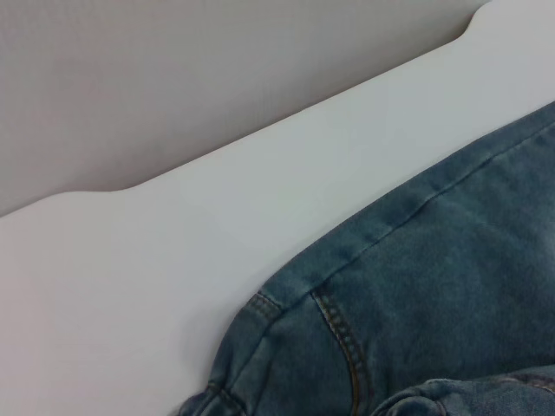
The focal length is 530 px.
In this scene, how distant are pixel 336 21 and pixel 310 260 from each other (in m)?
0.20

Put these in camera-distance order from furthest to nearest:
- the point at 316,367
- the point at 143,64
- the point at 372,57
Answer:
1. the point at 372,57
2. the point at 143,64
3. the point at 316,367

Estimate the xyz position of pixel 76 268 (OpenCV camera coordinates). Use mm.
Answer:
(-129, 38, 351)

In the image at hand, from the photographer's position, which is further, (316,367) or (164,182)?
(164,182)

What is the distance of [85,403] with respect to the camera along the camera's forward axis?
0.988ft

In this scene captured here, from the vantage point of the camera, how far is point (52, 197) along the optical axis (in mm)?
388

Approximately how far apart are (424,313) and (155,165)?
235 millimetres

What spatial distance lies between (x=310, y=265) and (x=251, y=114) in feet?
0.54

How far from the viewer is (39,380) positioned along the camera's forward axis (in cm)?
31.0

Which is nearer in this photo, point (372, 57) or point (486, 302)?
point (486, 302)

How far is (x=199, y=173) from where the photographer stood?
394mm

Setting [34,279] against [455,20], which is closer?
[34,279]

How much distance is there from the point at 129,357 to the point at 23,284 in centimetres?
9.2

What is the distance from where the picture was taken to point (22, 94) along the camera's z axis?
1.049 ft

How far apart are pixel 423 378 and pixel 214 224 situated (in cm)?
16.6

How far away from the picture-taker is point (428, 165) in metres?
0.39

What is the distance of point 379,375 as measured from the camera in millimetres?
293

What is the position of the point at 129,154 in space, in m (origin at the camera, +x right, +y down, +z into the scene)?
(-0.108, -0.042, 0.401)

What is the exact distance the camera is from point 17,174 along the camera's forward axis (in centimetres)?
36.3

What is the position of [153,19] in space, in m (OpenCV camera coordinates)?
(-0.072, -0.117, 0.325)

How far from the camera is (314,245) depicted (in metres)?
0.34

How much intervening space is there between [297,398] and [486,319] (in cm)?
11.7

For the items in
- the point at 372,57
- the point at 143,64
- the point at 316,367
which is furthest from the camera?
the point at 372,57
